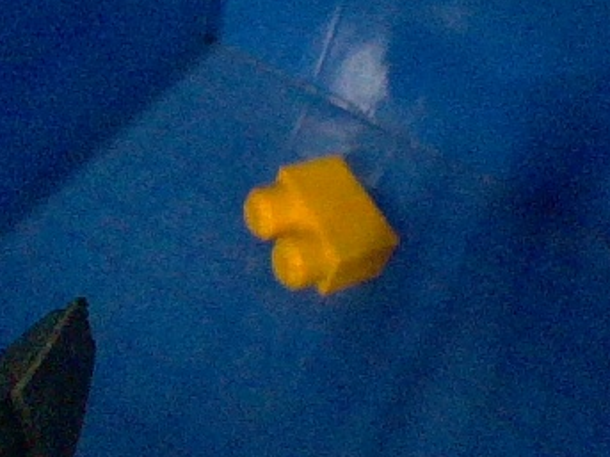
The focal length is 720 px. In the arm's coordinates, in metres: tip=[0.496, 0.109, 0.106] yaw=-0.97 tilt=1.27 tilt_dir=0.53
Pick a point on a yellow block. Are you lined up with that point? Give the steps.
Yellow block: pixel (322, 228)
Spot straight below the gripper: below the image
Gap right in the image ≈ 0.030 m
Gap up in the image ≈ 0.162 m
Image right, in the arm's axes = (cos(yaw), sin(yaw)) = (cos(-0.97), sin(-0.97)) = (0.565, -0.825)
Image up, in the arm's axes = (-sin(yaw), cos(yaw)) = (0.825, 0.565)
Move = gap right × image right + gap up × image up = 0.030 × (0.565, -0.825) + 0.162 × (0.825, 0.565) = (0.151, 0.067) m
New position = tip + move = (0.496, 0.109) + (0.151, 0.067) = (0.647, 0.176) m
Distance to move = √(0.151² + 0.067²) = 0.165 m
Lined up (within 0.02 m)? 0.165 ≥ 0.02, so no
